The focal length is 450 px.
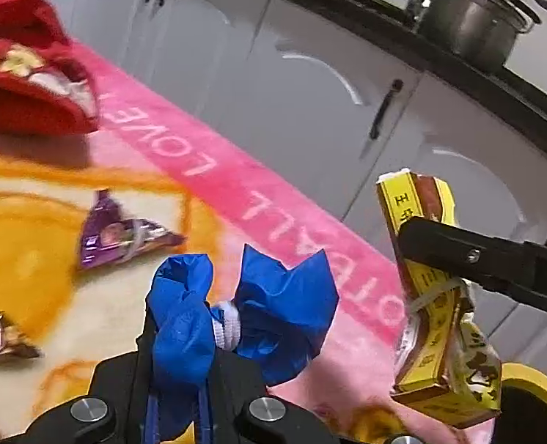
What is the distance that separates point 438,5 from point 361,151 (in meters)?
0.377

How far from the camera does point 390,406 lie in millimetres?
278

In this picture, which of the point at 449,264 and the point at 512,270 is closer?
the point at 512,270

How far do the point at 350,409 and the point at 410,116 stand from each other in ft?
2.173

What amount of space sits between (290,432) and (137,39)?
1356mm

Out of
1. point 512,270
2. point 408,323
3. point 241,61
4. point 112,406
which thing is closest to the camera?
point 112,406

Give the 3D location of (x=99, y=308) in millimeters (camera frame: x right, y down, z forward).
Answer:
(-97, 50, 238)

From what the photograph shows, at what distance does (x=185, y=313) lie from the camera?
0.101 metres

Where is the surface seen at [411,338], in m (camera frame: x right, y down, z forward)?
(0.060, 0.048, 0.180)

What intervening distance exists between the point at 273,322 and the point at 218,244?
21.5 cm

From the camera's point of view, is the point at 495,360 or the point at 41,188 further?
the point at 41,188

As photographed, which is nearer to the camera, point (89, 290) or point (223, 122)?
point (89, 290)

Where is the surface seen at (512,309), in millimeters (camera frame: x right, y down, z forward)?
(453, 158, 748)

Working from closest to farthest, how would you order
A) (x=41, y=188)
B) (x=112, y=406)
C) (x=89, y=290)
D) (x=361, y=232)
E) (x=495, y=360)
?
(x=112, y=406) < (x=495, y=360) < (x=89, y=290) < (x=41, y=188) < (x=361, y=232)

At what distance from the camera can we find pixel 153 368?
3.50 inches

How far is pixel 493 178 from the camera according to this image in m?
0.736

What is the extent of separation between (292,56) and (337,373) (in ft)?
2.609

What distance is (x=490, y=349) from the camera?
168 millimetres

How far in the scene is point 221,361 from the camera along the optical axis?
9.7cm

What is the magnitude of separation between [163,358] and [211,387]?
12 millimetres

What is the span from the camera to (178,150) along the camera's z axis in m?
0.424

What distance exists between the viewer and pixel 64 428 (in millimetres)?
67

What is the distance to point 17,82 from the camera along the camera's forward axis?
276 mm
